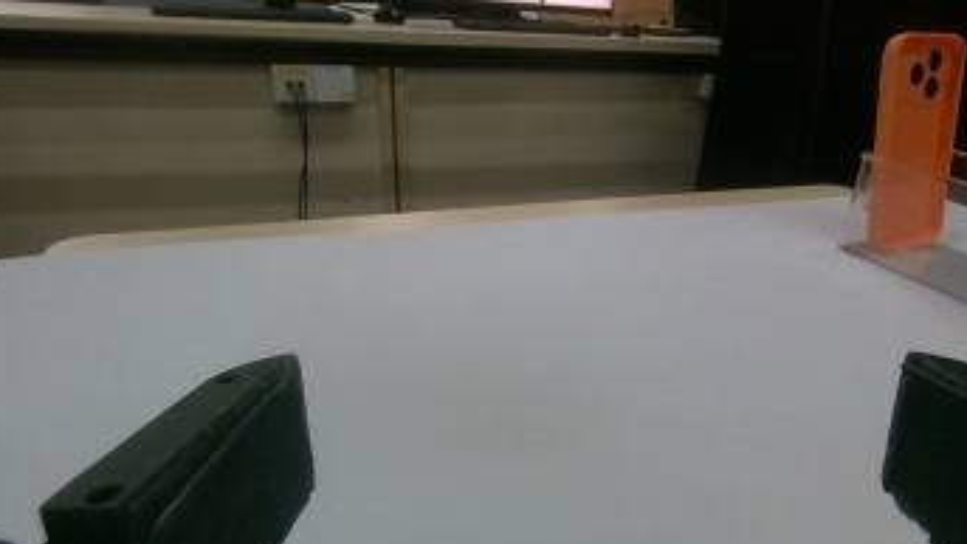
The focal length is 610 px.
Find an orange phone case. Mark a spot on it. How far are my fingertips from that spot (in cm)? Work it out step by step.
Where the fingertips would meet: pixel (588, 379), depth: about 11.4 cm
Orange phone case: pixel (923, 63), depth: about 44.0 cm
Forward = object depth - fingertip depth = 44.0 - 11.4 = 32.6 cm
Right of the fingertips: about 27.0 cm
Down from the fingertips: about -20.7 cm
Total distance = sqrt(forward^2 + right^2 + down^2) = sqrt(32.6^2 + 27.0^2 + (-20.7)^2) = 47.1 cm
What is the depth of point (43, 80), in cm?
113.9
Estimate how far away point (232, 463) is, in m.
0.071
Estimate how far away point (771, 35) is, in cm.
132.8
